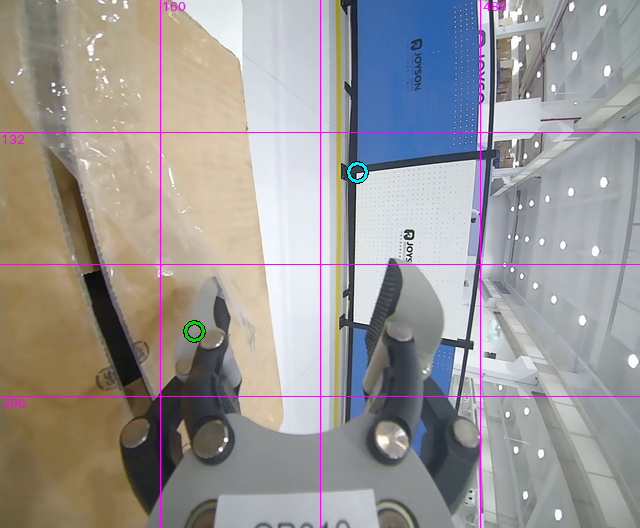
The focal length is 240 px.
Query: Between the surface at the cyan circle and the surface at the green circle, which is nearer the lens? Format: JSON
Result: {"estimate": "surface at the green circle"}
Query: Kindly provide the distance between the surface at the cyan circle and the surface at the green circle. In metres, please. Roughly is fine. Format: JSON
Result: {"estimate_m": 2.40}
